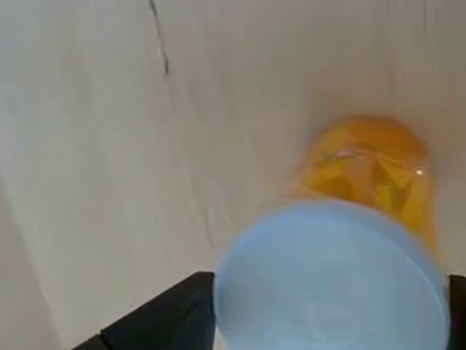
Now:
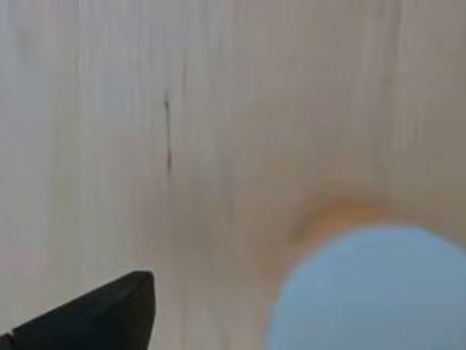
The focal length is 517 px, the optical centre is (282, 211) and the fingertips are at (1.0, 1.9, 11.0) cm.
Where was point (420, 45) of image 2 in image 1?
out of view
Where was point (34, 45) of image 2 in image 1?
out of view
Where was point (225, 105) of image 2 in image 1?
[210, 8]
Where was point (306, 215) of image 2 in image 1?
[312, 128]
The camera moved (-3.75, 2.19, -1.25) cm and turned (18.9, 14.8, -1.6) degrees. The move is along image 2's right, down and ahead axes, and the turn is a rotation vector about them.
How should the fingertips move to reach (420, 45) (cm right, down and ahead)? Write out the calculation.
Same point in image 1: out of view, so can't triangulate
Depth by eye ≈ 14.7 cm
Right of the camera = (x − centre x) × depth / focal length = (420 − 282) × 14.7 / 517 = 3.9 cm
Down from the camera = (y − centre y) × depth / focal length = (45 − 211) × 14.7 / 517 = -4.7 cm
Offset = (right, down, depth) − fingertips = (3.9, -4.7, 14.7) − (1.0, 1.9, 11.0) = (2.9, -6.6, 3.7) cm
If I closed now, would that point be between the fingertips? no
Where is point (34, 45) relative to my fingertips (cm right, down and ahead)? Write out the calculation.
Same point in image 1: out of view, so can't triangulate
Depth by eye ≈ 15.0 cm
Right of the camera = (x − centre x) × depth / focal length = (34 − 282) × 15.0 / 517 = -7.2 cm
Down from the camera = (y − centre y) × depth / focal length = (45 − 211) × 15.0 / 517 = -4.8 cm
Offset = (right, down, depth) − fingertips = (-7.2, -4.8, 15.0) − (1.0, 1.9, 11.0) = (-8.2, -6.7, 4.0) cm
If I closed now, would that point be between the fingertips? no
